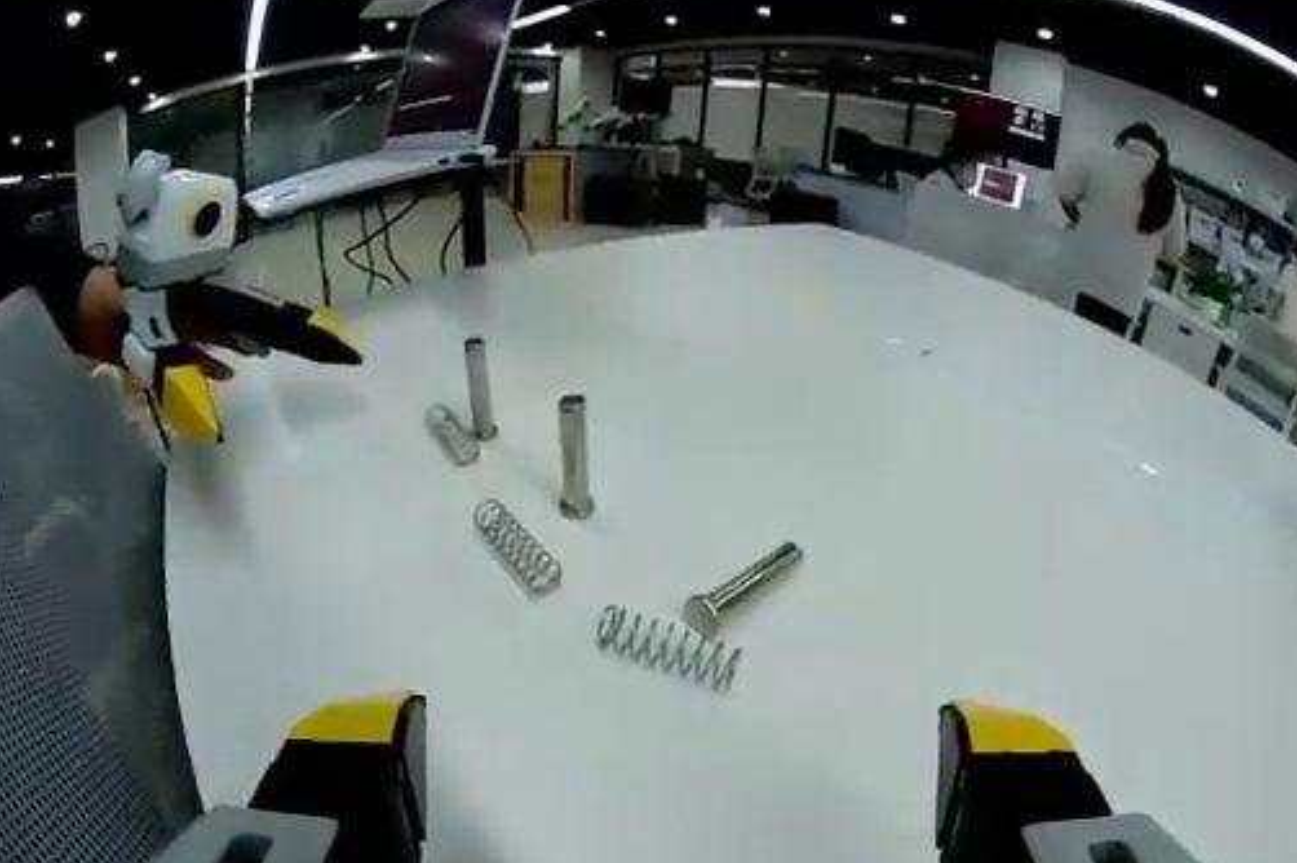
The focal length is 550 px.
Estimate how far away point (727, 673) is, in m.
0.19
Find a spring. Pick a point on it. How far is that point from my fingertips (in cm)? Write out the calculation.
Where the fingertips would meet: at (684, 718), depth ≈ 12.5 cm
Spring: at (667, 647), depth ≈ 19.5 cm
Ahead = object depth − fingertip depth = 19.5 − 12.5 = 7.0 cm
Right of the fingertips ≈ -0.4 cm
Down from the fingertips ≈ 0.4 cm
Total distance = √(ahead² + right² + down²) = √(7.0² + (-0.4)² + 0.4²) = 7.0 cm
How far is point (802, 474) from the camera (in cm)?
29.3
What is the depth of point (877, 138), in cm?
422.9
